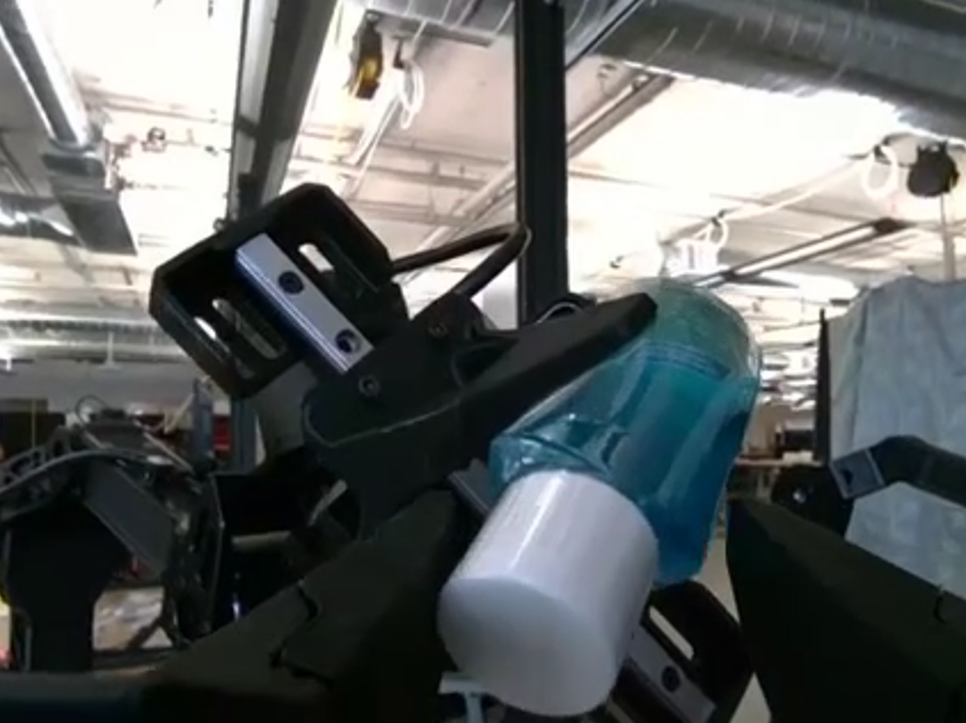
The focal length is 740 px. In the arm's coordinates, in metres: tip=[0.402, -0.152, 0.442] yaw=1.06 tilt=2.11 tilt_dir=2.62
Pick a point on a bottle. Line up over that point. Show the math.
Bottle: at (605, 531)
Where the gripper would land: (597, 540)
Error right in the picture ≈ -0.001 m
Error up in the picture ≈ -0.017 m
Picture right, in the arm's axes = (cos(yaw), sin(yaw)) = (cos(1.06), sin(1.06)) = (0.489, 0.872)
Picture up, in the arm's axes = (-sin(yaw), cos(yaw)) = (-0.872, 0.489)
Move = error right · picture right + error up · picture up = -0.001 · (0.489, 0.872) + (-0.017) · (-0.872, 0.489) = (0.014, -0.009) m
Target = tip + move = (0.402, -0.152) + (0.014, -0.009) = (0.416, -0.161) m
Length of the move = √(0.014² + (-0.009)²) = 0.017 m
Lined up to begin with (within 0.02 m)? 0.017 < 0.02, so yes
